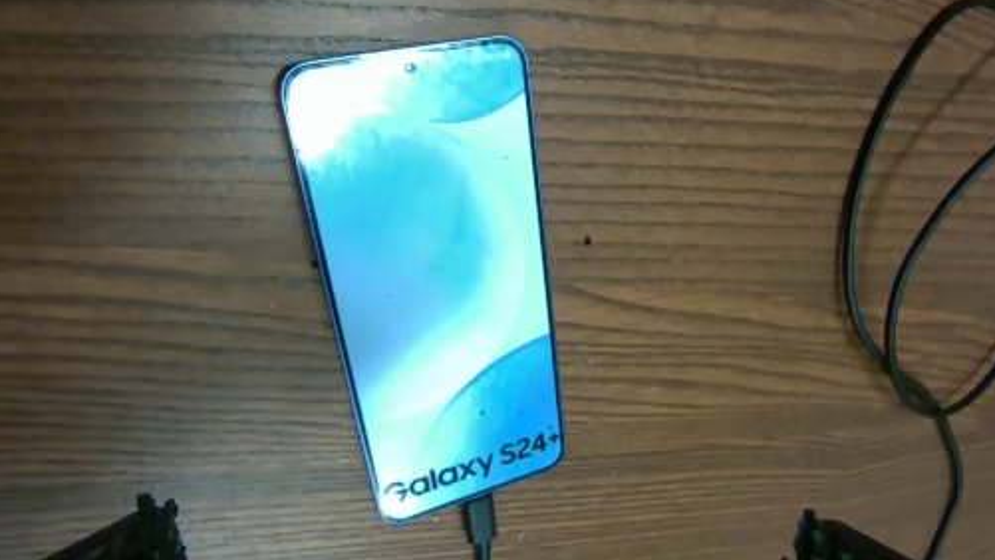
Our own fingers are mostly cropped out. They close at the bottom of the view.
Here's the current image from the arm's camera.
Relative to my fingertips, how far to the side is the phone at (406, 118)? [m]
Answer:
0.026 metres left
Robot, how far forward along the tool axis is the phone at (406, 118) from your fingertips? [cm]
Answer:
~12.7 centimetres
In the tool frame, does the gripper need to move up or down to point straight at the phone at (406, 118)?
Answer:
up
